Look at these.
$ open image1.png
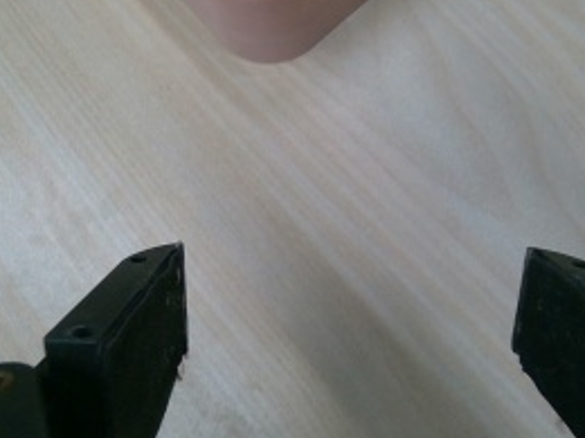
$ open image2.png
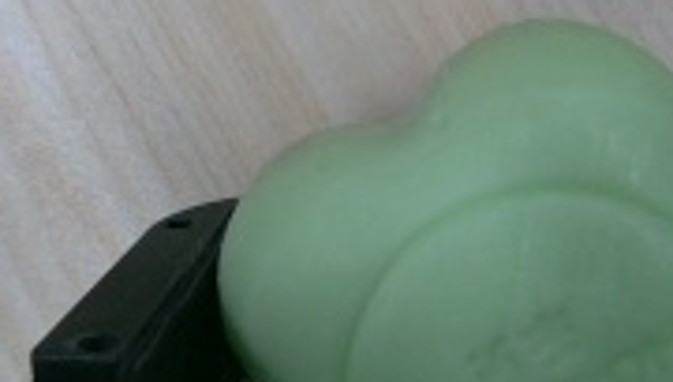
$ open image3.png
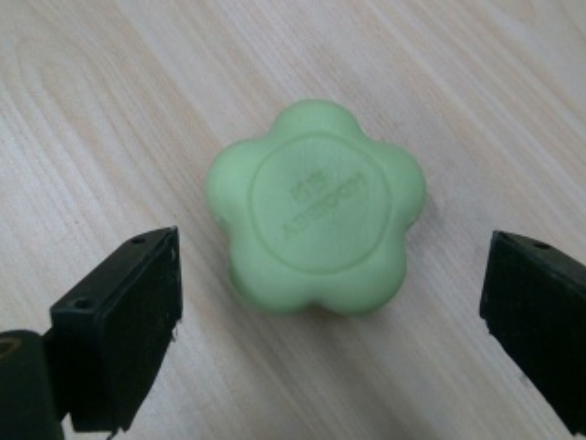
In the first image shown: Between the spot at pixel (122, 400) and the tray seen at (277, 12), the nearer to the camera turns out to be the spot at pixel (122, 400).
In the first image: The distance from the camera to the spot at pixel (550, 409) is 5.4 inches.
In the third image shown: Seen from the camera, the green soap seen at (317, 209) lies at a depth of 4.2 inches.
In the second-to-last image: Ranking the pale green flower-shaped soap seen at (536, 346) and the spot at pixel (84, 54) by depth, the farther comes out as the spot at pixel (84, 54).
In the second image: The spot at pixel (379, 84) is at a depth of 4.6 inches.
